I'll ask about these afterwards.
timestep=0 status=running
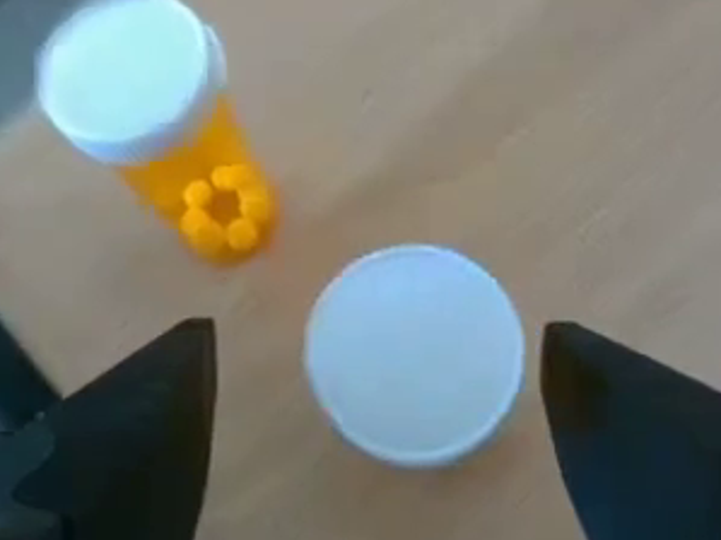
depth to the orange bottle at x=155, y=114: 11 centimeters
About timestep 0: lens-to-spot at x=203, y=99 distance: 11 centimeters
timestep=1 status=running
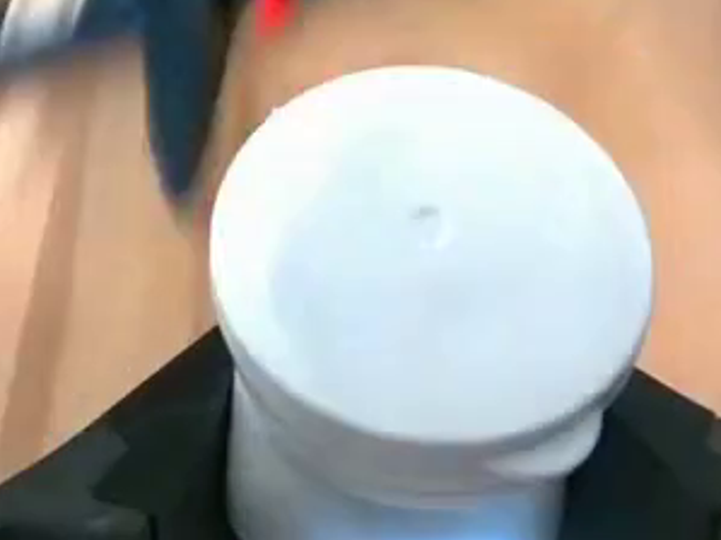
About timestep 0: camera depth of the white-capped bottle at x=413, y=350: 9 centimeters
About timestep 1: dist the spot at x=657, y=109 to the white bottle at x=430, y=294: 24 centimeters
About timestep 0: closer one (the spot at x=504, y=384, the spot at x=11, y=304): the spot at x=504, y=384
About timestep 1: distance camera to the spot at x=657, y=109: 28 centimeters
